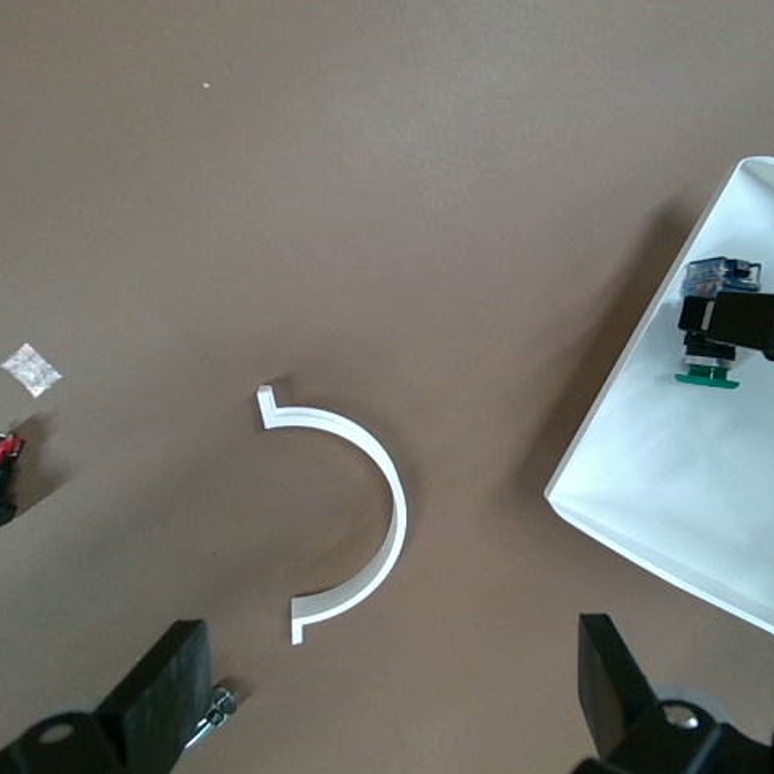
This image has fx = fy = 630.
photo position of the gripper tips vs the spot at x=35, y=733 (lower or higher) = higher
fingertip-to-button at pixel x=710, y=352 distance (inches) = 11.4
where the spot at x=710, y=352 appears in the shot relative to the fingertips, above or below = above
